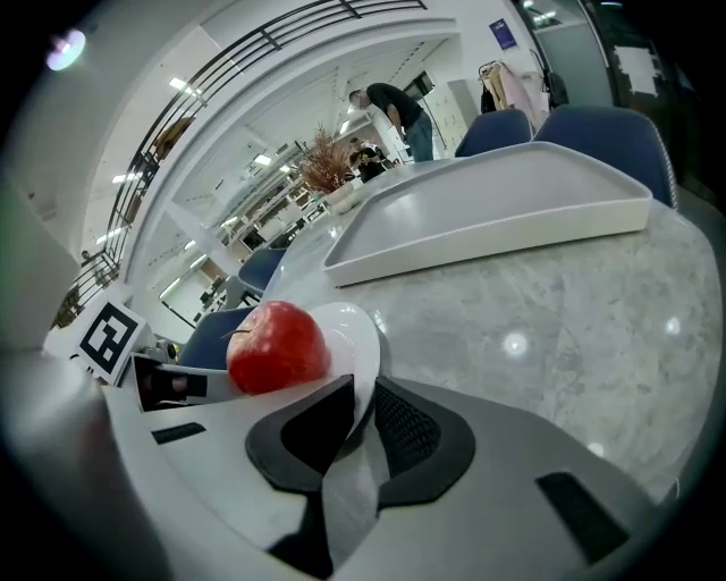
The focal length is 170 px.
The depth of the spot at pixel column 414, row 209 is 24.5 centimeters.
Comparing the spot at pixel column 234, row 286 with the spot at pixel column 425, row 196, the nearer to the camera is the spot at pixel column 425, row 196.
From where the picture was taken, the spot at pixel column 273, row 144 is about 267.0 centimeters away.
